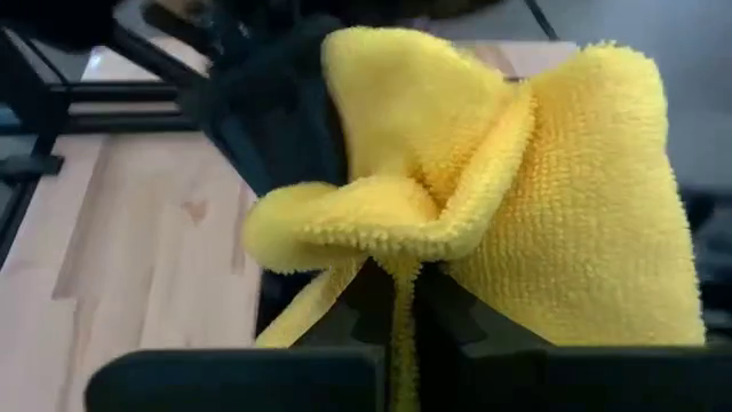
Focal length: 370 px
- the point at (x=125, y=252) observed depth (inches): 14.0
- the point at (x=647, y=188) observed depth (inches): 3.3
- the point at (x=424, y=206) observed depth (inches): 3.8
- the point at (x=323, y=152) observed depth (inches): 4.5
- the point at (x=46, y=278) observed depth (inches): 13.2
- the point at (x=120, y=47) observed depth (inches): 14.6
